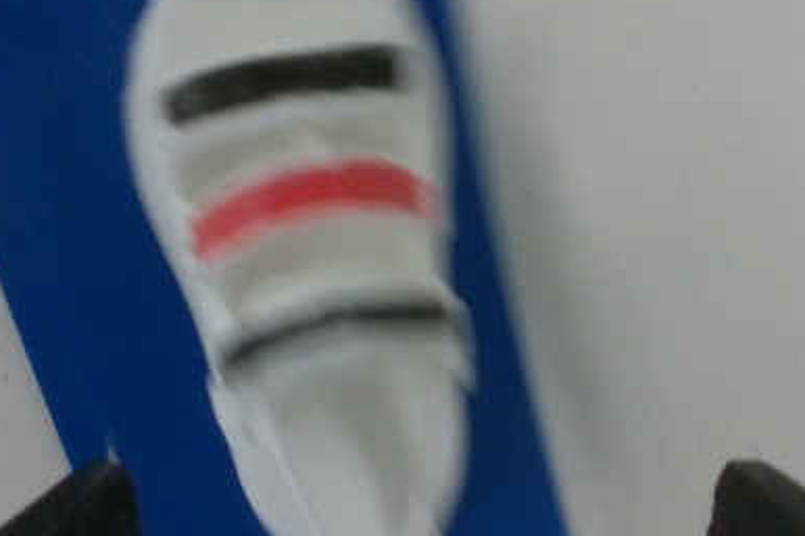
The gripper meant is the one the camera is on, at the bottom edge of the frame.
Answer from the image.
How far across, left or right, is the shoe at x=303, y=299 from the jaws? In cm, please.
2.0 centimeters to the left
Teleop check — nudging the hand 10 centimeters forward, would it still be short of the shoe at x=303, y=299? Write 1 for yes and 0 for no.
0
